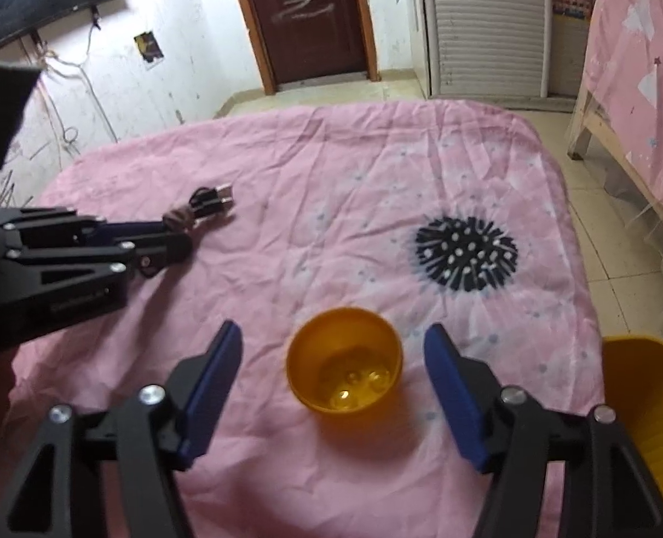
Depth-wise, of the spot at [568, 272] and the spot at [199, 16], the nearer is the spot at [568, 272].
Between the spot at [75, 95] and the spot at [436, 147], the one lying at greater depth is the spot at [75, 95].
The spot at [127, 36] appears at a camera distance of 1.19 m.
